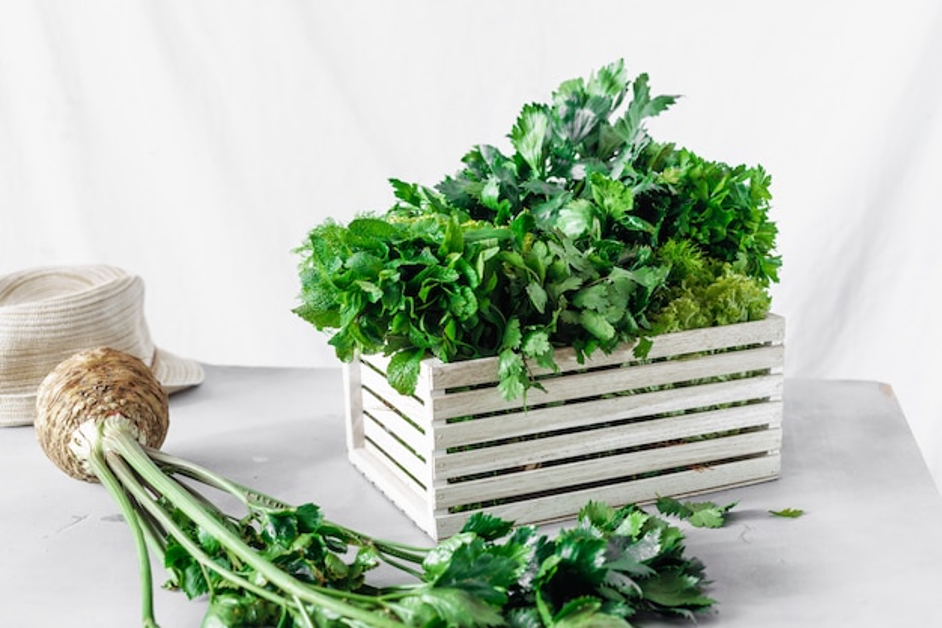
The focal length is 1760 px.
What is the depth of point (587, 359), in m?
1.348
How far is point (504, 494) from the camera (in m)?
1.352
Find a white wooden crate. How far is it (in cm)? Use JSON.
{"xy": [572, 429], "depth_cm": 138.2}
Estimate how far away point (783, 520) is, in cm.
136.4
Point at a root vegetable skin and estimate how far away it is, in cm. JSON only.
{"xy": [95, 404], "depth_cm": 143.1}
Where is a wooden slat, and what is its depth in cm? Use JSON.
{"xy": [619, 356], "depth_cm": 135.9}
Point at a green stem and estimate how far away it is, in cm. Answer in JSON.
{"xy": [274, 502], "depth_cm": 128.9}
